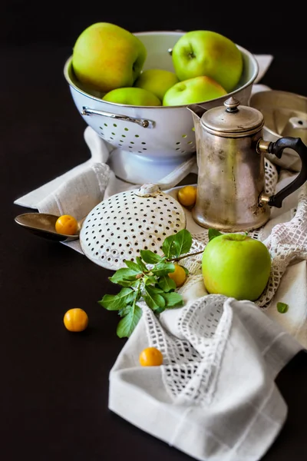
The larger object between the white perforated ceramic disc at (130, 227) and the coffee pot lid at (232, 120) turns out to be the white perforated ceramic disc.
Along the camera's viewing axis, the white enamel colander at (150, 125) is 1168 mm out.
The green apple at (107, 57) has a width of 86 mm.
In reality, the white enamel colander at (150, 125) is 208 mm wide.
